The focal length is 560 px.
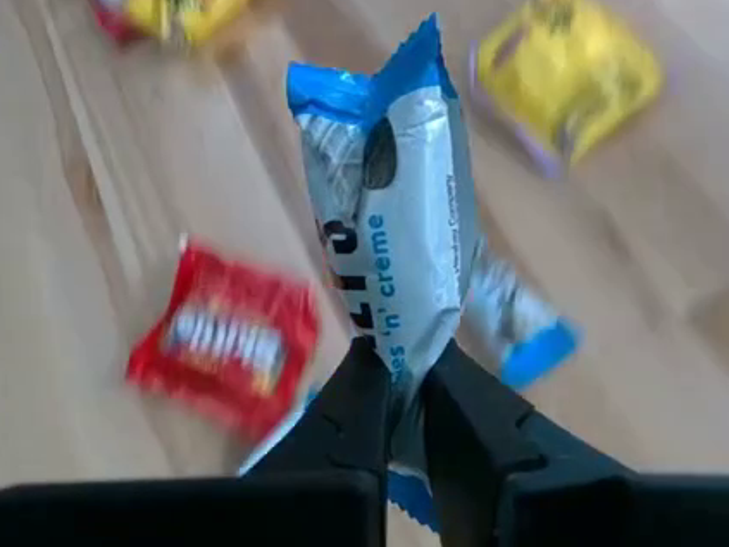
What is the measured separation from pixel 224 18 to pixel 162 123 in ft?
0.24

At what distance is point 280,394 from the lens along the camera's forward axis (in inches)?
9.65

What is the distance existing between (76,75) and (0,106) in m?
0.05

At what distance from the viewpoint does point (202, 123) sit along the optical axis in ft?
1.01

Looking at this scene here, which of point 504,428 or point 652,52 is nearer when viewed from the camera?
point 504,428

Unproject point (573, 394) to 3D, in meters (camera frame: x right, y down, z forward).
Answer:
(0.086, 0.050, 0.232)

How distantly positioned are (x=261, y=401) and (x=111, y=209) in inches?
5.44

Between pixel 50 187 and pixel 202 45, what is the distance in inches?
4.66

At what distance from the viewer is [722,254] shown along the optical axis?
9.50 inches

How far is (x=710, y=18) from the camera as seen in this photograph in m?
0.28

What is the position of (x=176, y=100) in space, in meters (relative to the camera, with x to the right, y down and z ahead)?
(-0.107, -0.098, 0.315)

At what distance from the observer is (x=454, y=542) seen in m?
0.08

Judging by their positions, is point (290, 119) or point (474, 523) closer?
point (474, 523)

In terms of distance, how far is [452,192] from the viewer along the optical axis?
0.09m

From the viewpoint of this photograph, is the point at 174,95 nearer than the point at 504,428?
No

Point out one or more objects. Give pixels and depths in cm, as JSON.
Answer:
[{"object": "blue-and-white bar", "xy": [385, 214], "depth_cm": 8.3}]

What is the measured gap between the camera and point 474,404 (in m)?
0.08

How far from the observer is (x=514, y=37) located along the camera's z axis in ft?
0.88
